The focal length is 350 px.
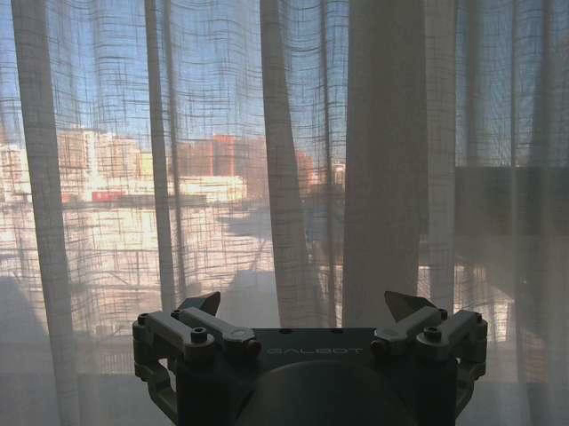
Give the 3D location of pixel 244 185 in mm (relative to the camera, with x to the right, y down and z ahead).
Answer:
(-198, -153, 1649)

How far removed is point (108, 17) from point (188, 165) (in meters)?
0.765

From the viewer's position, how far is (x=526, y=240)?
161.9cm

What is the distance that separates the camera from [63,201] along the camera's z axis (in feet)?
5.412

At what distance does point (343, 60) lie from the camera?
60.56 inches

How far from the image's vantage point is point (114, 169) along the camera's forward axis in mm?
1653

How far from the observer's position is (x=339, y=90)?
1.558 m

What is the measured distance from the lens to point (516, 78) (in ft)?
5.055

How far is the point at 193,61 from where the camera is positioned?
161.0 cm

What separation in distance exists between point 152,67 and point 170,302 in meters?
1.117

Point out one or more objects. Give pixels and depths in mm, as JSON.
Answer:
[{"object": "fabric", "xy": [382, 151], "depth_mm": 1575}]

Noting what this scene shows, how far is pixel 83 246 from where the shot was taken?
1677mm

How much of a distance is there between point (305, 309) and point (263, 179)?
649mm

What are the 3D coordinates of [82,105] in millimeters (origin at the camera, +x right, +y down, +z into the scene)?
(-954, -526, 1624)

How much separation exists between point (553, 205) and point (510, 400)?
979 millimetres
